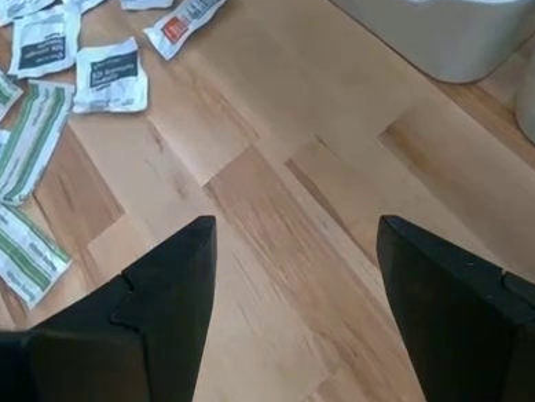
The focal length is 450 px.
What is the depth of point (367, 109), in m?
0.247
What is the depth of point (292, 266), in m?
0.228
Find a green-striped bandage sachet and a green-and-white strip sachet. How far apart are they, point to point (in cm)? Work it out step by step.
Green-striped bandage sachet: at (15, 171), depth ~ 28.4 cm
Green-and-white strip sachet: at (13, 245), depth ~ 26.8 cm
Gap in the image plane ~ 4.5 cm
Depth gap = 28.4 - 26.8 = 1.6 cm
Total distance = sqrt(gap in the image plane**2 + depth gap**2) = sqrt(4.5**2 + 1.6**2) = 4.8 cm
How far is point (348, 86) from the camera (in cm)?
25.4
